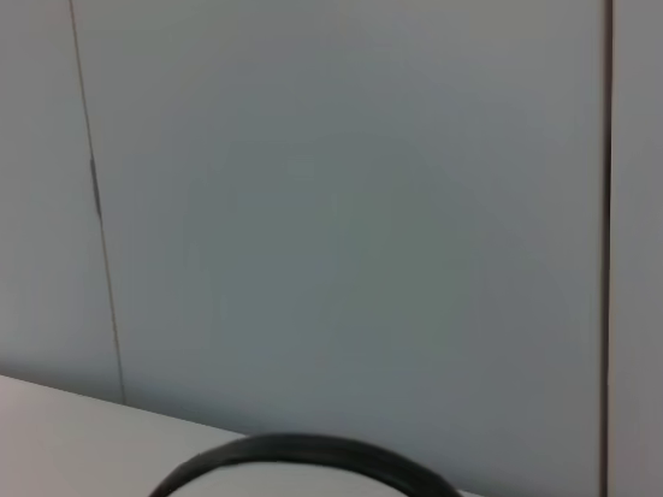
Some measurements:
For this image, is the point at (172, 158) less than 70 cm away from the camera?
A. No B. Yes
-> B
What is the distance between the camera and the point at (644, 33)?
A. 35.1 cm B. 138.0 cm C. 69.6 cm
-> A
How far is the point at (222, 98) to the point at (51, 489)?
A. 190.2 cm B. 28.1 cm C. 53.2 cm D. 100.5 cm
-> B
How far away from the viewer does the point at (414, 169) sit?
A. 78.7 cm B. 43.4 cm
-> B
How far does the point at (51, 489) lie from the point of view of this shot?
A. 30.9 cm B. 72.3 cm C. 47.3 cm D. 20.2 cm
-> C
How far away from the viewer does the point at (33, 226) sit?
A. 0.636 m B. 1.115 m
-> A
